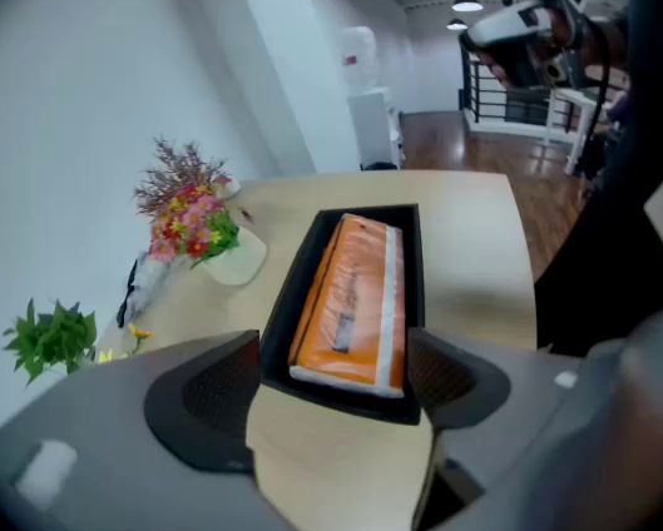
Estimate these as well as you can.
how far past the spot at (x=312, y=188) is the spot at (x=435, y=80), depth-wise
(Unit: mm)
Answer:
1289 millimetres
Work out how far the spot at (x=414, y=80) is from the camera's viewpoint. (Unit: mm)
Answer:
1873 millimetres
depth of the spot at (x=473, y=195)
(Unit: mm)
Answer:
275 millimetres
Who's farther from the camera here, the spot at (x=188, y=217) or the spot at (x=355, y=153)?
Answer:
the spot at (x=355, y=153)
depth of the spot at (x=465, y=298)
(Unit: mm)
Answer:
202 millimetres
